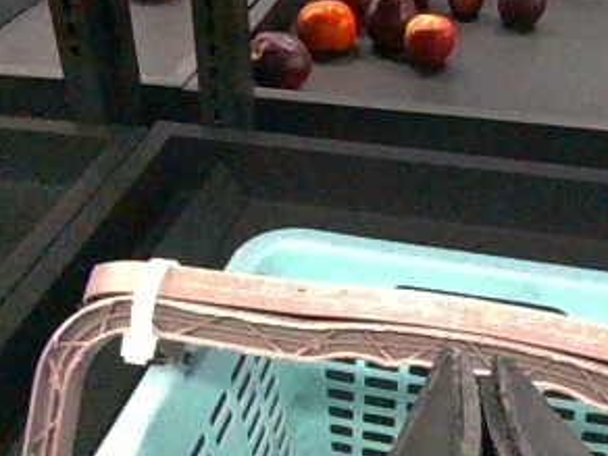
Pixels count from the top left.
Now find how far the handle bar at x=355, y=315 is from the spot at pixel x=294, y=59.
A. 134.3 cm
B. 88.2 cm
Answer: B
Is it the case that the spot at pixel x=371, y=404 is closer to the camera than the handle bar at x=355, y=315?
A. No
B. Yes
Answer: A
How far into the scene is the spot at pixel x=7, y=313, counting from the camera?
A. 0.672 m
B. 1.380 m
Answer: A
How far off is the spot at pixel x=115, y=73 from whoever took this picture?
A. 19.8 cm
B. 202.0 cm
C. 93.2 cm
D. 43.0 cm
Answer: C
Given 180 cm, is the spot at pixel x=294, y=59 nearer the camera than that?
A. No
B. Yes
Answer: B
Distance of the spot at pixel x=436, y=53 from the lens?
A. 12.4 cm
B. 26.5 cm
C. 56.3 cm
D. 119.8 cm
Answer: D
